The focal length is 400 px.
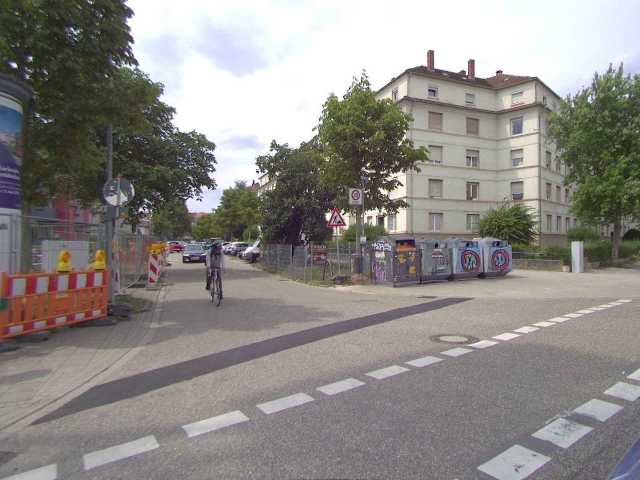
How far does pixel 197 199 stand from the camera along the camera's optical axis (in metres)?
23.9

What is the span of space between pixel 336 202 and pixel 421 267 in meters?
5.63

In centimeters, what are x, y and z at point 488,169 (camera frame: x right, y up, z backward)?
(1642, 662, -3796)

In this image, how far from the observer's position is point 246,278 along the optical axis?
61.4 ft

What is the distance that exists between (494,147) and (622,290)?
30.6 metres

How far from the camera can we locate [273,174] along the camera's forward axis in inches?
877

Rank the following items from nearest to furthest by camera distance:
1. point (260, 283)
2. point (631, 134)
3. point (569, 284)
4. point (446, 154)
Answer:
1. point (569, 284)
2. point (260, 283)
3. point (631, 134)
4. point (446, 154)

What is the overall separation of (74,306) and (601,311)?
11129mm

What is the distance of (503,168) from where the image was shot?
38.1 m

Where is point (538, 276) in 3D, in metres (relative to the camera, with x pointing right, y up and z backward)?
(8.79, -1.42, -15.63)

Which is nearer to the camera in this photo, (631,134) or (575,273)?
(575,273)

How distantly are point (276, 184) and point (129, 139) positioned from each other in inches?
338

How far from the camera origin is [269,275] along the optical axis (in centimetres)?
2074

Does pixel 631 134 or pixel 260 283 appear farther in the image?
pixel 631 134

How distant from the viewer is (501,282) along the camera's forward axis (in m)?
14.1

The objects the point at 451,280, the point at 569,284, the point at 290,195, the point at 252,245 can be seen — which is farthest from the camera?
the point at 252,245

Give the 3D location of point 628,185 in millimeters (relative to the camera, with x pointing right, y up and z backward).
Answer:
(15778, 2701, -19590)

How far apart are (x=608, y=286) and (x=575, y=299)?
3.69 metres

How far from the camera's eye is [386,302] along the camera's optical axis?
10.2m

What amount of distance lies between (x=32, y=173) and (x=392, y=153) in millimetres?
11360

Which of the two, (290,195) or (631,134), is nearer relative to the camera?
(631,134)

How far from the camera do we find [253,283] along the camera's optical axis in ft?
52.8

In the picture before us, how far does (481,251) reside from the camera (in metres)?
15.5
